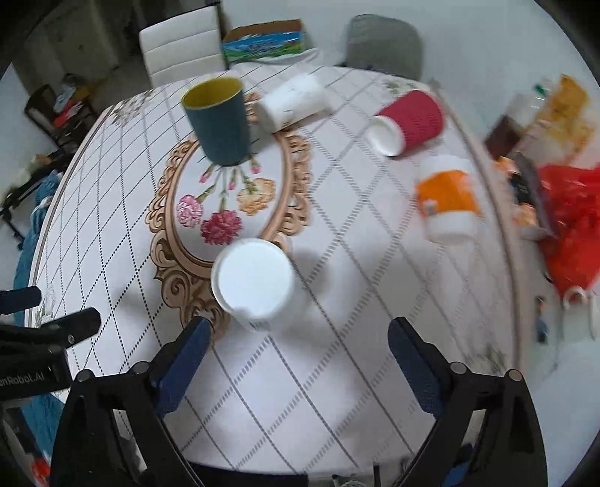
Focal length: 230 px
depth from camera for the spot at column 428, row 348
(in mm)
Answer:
Measured from the camera, the spot at column 428, row 348 is 85 mm away.
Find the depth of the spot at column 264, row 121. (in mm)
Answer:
The distance between the lens and the spot at column 264, row 121 is 263 mm.
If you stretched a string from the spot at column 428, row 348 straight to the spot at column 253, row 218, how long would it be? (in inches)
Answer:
The spot at column 428, row 348 and the spot at column 253, row 218 sit about 8.0 in from each other.
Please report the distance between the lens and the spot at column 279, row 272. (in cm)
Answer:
The spot at column 279, row 272 appears at a camera distance of 13.1 cm.
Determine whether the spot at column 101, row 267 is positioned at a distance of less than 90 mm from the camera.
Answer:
No
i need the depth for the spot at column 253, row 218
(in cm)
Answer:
The distance between the lens and the spot at column 253, row 218 is 23.8 cm.
